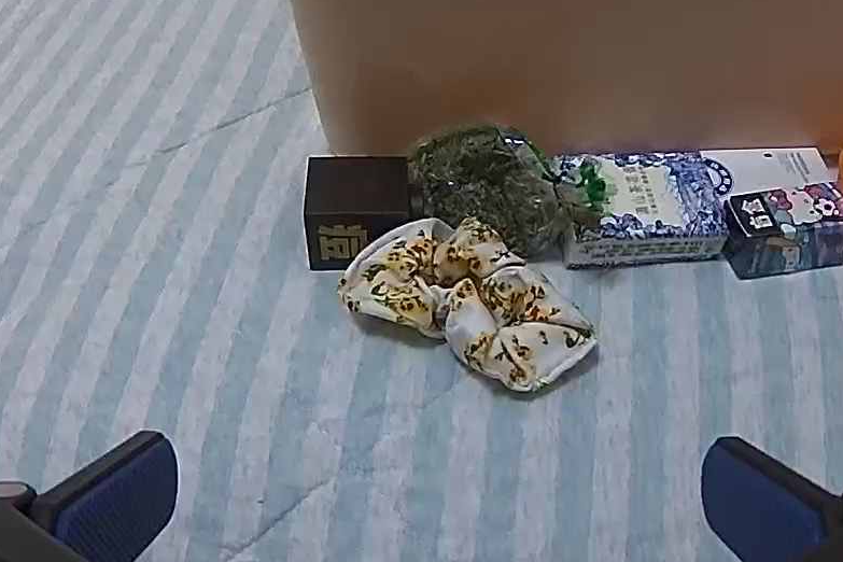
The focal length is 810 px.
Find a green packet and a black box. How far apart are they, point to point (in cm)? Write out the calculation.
Green packet: pixel (491, 182), depth ≈ 29.2 cm
Black box: pixel (353, 211), depth ≈ 28.9 cm
Offset across the image ≈ 5.1 cm
Depth offset = 29.2 - 28.9 = 0.3 cm
Distance = sqrt(offset across the image^2 + depth offset^2) = sqrt(5.1^2 + 0.3^2) = 5.1 cm
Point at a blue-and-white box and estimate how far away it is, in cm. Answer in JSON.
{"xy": [645, 206], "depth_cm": 29.8}
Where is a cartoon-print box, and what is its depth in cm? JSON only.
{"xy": [790, 226], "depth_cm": 28.5}
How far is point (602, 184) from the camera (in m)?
0.305
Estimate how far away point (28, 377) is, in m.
0.275
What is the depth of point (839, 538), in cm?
8.1
